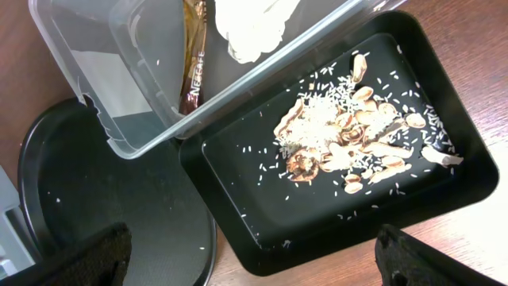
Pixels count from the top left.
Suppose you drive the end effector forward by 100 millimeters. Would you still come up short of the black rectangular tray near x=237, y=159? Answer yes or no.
Yes.
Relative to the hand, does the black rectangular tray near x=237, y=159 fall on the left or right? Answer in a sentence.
From the hand's current position, the black rectangular tray near x=237, y=159 is to the left.
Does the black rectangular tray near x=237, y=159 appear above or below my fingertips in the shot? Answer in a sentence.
In the shot, the black rectangular tray near x=237, y=159 is above the fingertips.
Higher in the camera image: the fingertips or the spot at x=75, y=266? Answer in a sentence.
In the camera image, the fingertips appear higher than the spot at x=75, y=266.
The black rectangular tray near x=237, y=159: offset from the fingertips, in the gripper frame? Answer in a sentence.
The fingertips will meet the black rectangular tray near x=237, y=159 after a gripper-frame move of 19 millimeters left, 84 millimeters down and 217 millimeters forward.
